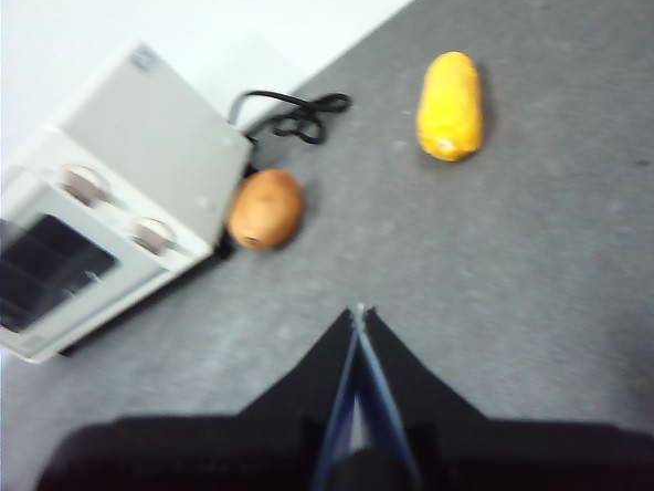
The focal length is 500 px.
- Would moving the gripper 700 millimeters in its pointing direction leave it still before the oven @ <111, 197>?
= No.
- sideways move needed to align with the oven @ <111, 197> in mm? A rough figure will do. Use signs: + is right.
= -235
- Looking at this frame, how far are the fingertips from the potato @ <264, 209> in mm? A rough figure will do.
= 335
